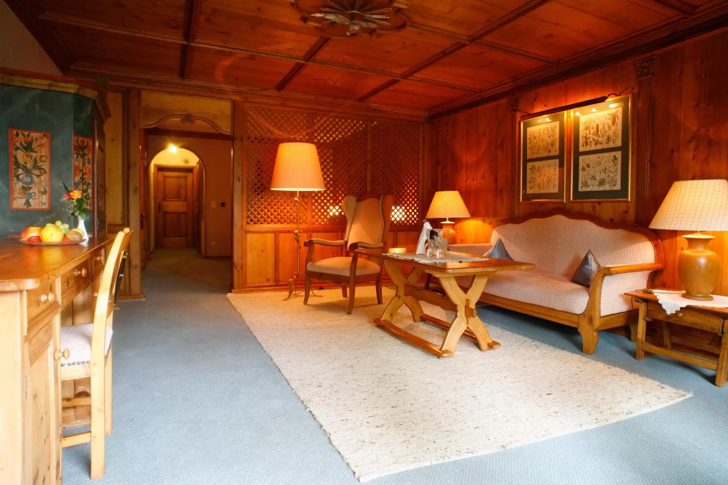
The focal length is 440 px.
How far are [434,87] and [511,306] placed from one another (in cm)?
252

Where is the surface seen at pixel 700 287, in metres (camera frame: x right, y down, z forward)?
(1.92, 0.26, 2.51)

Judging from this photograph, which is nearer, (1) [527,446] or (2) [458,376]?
(1) [527,446]

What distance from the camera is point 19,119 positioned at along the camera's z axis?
90.0 inches

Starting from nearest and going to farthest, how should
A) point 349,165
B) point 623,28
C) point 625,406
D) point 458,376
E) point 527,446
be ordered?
1. point 527,446
2. point 625,406
3. point 458,376
4. point 623,28
5. point 349,165

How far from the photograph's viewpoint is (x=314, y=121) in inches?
204

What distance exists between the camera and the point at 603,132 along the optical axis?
3553mm

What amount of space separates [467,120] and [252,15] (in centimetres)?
288

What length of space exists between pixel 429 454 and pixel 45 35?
12.8 feet

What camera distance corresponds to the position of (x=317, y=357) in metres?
2.66

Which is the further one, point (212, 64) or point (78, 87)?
point (212, 64)

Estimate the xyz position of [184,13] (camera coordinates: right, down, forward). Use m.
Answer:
(-1.21, -1.55, 2.97)

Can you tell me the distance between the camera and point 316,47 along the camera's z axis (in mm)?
3561

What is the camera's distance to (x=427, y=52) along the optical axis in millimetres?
3664

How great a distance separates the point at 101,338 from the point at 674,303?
279cm

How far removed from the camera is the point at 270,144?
16.4 ft

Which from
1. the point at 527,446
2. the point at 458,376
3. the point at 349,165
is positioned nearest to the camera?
the point at 527,446

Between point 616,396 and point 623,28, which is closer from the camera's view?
point 616,396

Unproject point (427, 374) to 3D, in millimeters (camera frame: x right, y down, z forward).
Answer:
(348, 723, 2400)

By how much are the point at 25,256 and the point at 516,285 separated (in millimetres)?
2969

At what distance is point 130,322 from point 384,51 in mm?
3023

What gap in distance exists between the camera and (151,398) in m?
2.08

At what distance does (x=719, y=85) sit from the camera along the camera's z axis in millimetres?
2816
